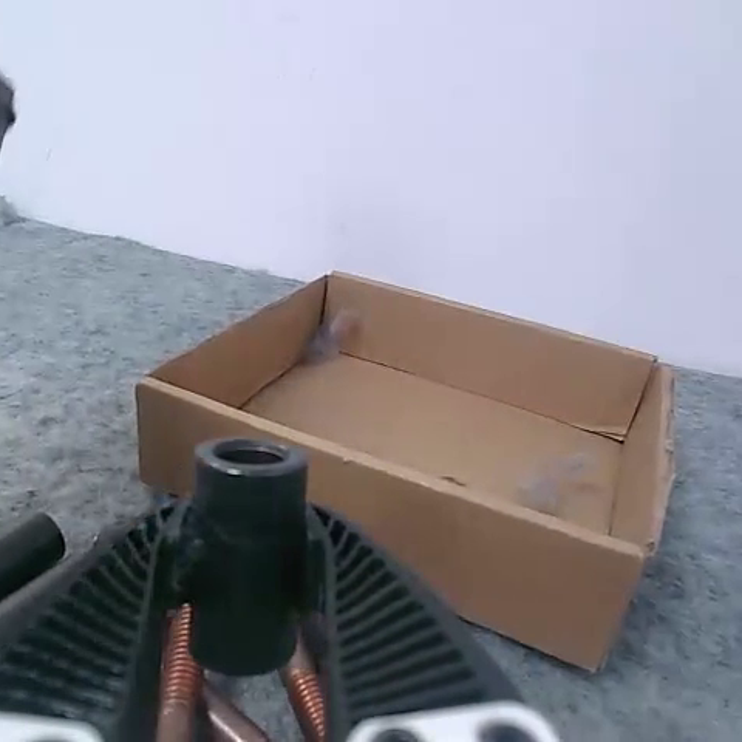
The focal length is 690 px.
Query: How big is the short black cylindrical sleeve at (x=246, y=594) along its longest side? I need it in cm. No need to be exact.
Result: Around 4 cm
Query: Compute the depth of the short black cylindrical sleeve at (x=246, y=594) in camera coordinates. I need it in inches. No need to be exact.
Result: Around 4 in
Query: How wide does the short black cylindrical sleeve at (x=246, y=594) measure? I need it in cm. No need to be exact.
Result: Around 2 cm
